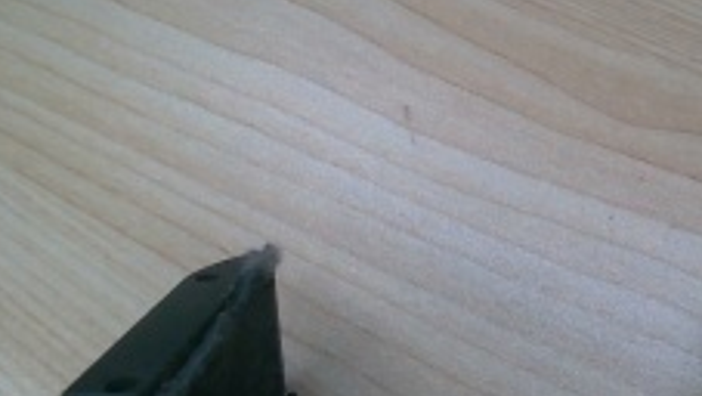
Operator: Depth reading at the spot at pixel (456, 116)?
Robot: I'd say 12.5 centimetres.
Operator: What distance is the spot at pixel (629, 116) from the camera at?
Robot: About 11.8 centimetres from the camera.
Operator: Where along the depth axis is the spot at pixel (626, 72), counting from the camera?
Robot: It's roughly 12.4 centimetres from the lens.
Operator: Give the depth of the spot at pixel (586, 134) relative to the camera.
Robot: Depth: 11.8 centimetres.
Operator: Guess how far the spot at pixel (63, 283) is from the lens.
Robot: Around 11.9 centimetres.
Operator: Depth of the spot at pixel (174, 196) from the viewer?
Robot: 12.6 centimetres.
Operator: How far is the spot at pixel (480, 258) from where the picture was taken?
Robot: Maybe 10.8 centimetres.
